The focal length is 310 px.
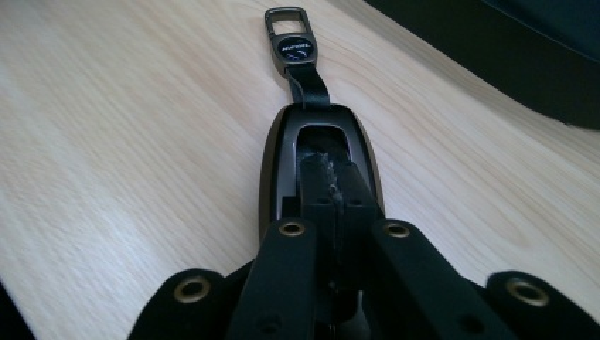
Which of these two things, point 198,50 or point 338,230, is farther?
point 198,50

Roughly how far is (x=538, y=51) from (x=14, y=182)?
206 mm

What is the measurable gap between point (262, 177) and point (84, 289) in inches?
2.61

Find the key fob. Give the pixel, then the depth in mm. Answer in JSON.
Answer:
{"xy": [279, 159], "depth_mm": 89}

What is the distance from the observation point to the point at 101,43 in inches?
5.51

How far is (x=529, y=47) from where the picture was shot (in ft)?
0.412

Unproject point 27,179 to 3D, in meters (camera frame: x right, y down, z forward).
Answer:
(-0.098, 0.003, 0.110)

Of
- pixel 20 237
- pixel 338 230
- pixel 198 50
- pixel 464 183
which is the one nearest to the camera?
pixel 338 230

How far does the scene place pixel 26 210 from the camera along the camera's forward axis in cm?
10.5

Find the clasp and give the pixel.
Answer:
(287,29)

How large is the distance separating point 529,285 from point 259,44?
13.6 centimetres

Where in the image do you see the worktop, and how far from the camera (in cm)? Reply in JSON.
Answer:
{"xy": [128, 142], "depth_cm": 11.9}

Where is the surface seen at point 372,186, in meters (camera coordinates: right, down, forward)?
(0.021, 0.005, 0.088)

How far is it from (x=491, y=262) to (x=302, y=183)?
0.256 ft

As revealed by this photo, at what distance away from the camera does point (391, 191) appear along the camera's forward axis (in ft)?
0.388

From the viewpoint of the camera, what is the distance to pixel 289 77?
116 mm

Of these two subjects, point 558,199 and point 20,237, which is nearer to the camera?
point 20,237

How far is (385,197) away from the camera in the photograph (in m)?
0.117

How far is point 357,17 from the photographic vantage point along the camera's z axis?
0.527 ft

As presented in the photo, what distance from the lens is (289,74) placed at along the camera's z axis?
114 mm
